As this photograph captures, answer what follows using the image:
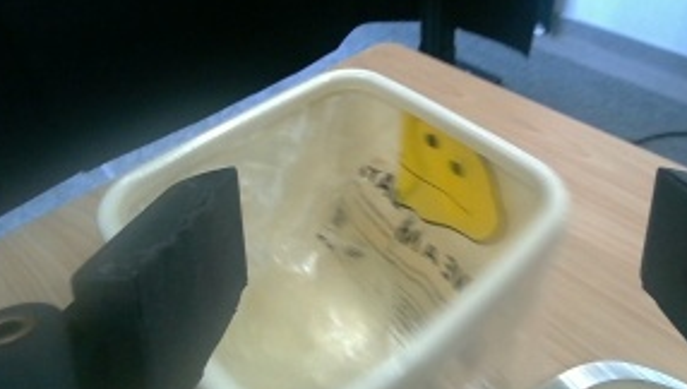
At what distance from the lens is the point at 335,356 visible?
0.322 metres

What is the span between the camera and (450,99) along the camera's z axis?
0.524m

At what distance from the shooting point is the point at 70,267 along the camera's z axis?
41.3 cm

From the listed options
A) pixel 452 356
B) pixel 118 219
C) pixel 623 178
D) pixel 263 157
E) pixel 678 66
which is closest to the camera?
pixel 452 356

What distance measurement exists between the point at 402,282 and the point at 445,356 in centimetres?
15.0

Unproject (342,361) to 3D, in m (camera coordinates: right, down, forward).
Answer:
(0.000, 0.100, 0.320)

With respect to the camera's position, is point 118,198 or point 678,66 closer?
point 118,198

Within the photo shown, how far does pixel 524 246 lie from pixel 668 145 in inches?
58.84

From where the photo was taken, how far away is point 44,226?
1.476 feet

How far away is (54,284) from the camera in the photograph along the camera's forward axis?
1.326 ft

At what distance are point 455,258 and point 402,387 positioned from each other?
0.443ft

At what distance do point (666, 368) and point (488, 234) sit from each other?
14.5 cm

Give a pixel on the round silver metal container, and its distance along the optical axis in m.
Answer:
(596, 387), 0.167 m

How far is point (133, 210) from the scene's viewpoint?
0.244m

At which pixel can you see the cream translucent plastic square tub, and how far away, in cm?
(544, 198), 21.1 cm

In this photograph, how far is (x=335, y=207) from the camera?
0.334 meters

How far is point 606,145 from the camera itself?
0.445 meters

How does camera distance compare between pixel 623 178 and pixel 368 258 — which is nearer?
pixel 368 258

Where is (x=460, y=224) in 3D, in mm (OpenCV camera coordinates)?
(64, 16, 281)
